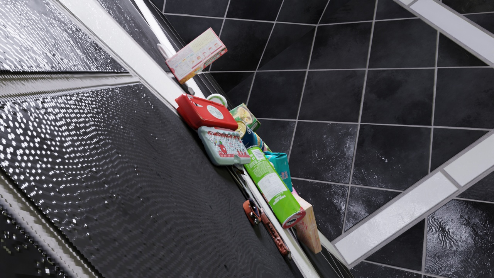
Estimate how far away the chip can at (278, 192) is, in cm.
95.4
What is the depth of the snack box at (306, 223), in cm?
98.0
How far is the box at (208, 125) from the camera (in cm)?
73.0
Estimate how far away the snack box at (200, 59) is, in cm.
95.9
